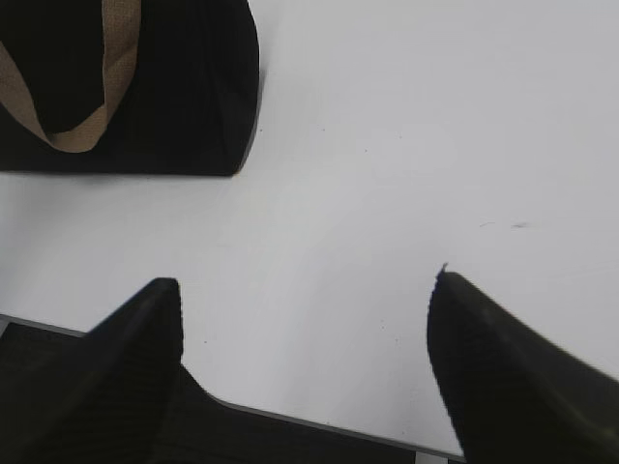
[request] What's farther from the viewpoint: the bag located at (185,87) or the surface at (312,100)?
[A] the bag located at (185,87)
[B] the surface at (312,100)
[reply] B
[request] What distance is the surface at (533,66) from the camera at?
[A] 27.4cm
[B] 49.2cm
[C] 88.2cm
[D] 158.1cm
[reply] B
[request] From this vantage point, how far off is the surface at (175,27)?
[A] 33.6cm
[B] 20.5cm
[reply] A
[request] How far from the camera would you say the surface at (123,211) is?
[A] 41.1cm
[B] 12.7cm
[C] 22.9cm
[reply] A
